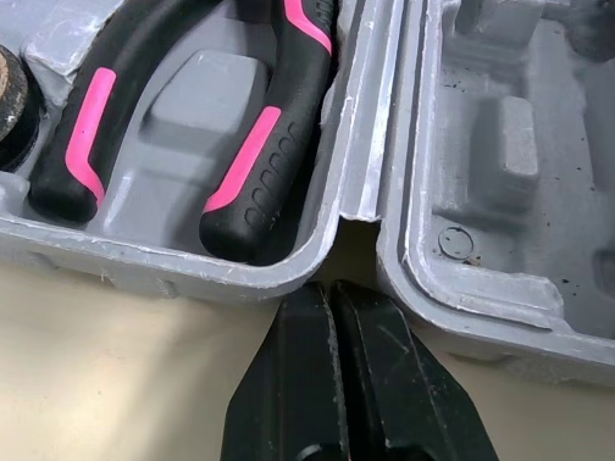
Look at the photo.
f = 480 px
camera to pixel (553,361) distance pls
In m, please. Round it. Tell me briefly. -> Pixel (553,361) sits about 0.08 m away.
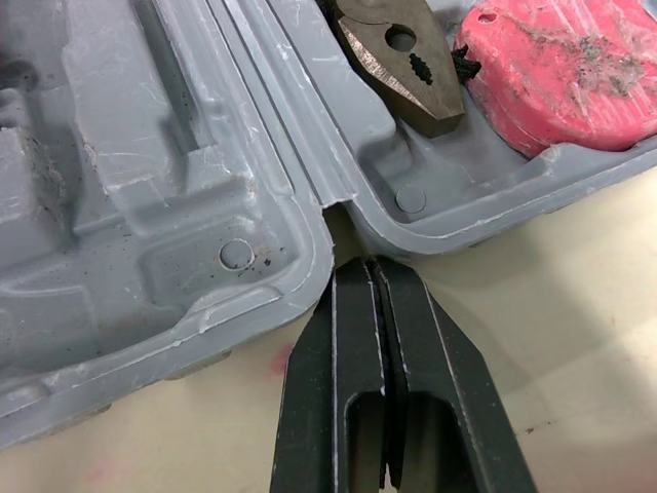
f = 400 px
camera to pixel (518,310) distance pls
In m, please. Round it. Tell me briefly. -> Pixel (518,310) sits about 0.10 m away.
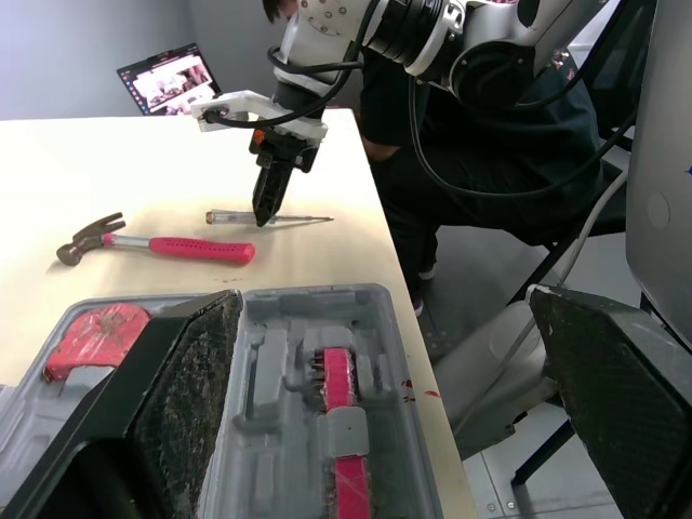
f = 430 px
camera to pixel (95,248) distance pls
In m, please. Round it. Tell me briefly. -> Pixel (95,248) sits about 0.39 m away.
